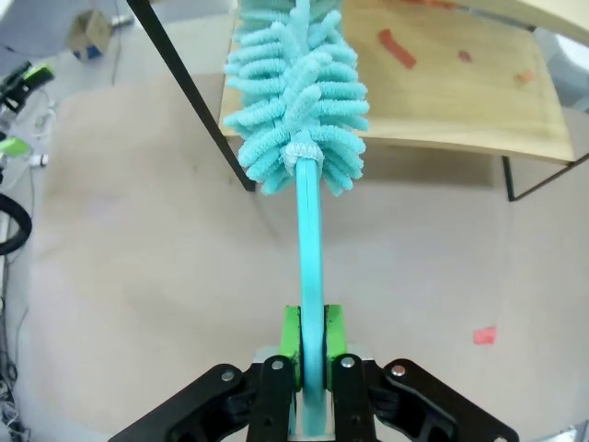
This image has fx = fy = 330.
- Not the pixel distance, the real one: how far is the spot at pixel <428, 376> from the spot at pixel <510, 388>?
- Roughly 17.6 in.
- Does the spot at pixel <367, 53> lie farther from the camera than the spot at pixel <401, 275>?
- No.
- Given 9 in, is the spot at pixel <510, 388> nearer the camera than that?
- No.
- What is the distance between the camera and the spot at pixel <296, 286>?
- Roughly 16.9 in.
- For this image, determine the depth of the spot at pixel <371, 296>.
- Roughly 16.6 in.
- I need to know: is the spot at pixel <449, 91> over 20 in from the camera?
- No.
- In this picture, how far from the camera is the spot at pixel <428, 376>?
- Roughly 3.6 in.
